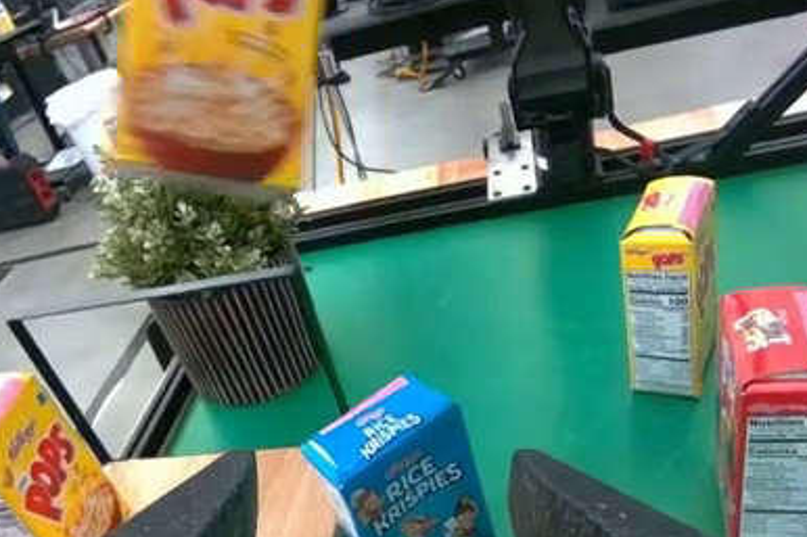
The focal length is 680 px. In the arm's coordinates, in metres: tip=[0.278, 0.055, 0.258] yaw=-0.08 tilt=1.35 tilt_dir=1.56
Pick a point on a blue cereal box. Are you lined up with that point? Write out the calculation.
Blue cereal box: at (389, 454)
Spot straight below the gripper: below the image
Error right in the image ≈ -0.021 m
Error up in the image ≈ 0.164 m
Image right, in the arm's axes = (cos(yaw), sin(yaw)) = (cos(-0.08), sin(-0.08)) = (0.997, -0.080)
Image up, in the arm's axes = (-sin(yaw), cos(yaw)) = (0.080, 0.997)
Move = error right × image right + error up × image up = -0.021 × (0.997, -0.080) + 0.164 × (0.080, 0.997) = (-0.008, 0.165) m
Goal = tip + move = (0.278, 0.055) + (-0.008, 0.165) = (0.270, 0.220) m
Length of the move = √((-0.008)² + 0.165²) = 0.165 m
Lined up (within 0.02 m)? 0.165 ≥ 0.02, so no
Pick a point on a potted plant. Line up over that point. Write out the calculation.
Potted plant: at (185, 235)
Spot straight below the gripper: below the image
Error right in the image ≈ -0.141 m
Error up in the image ≈ 0.379 m
Image right, in the arm's axes = (cos(yaw), sin(yaw)) = (cos(-0.08), sin(-0.08)) = (0.997, -0.080)
Image up, in the arm's axes = (-sin(yaw), cos(yaw)) = (0.080, 0.997)
Move = error right × image right + error up × image up = -0.141 × (0.997, -0.080) + 0.379 × (0.080, 0.997) = (-0.110, 0.389) m
Goal = tip + move = (0.278, 0.055) + (-0.110, 0.389) = (0.168, 0.444) m
Length of the move = √((-0.110)² + 0.389²) = 0.404 m
Lined up already (within 0.02 m)? 0.404 ≥ 0.02, so no
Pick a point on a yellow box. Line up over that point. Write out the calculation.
Yellow box: at (9, 469)
Spot straight below the gripper: below the image
Error right in the image ≈ -0.221 m
Error up in the image ≈ 0.188 m
Image right, in the arm's axes = (cos(yaw), sin(yaw)) = (cos(-0.08), sin(-0.08)) = (0.997, -0.080)
Image up, in the arm's axes = (-sin(yaw), cos(yaw)) = (0.080, 0.997)
Move = error right × image right + error up × image up = -0.221 × (0.997, -0.080) + 0.188 × (0.080, 0.997) = (-0.205, 0.205) m
Goal = tip + move = (0.278, 0.055) + (-0.205, 0.205) = (0.073, 0.260) m
Length of the move = √((-0.205)² + 0.205²) = 0.290 m
Lined up already (within 0.02 m)? 0.290 ≥ 0.02, so no
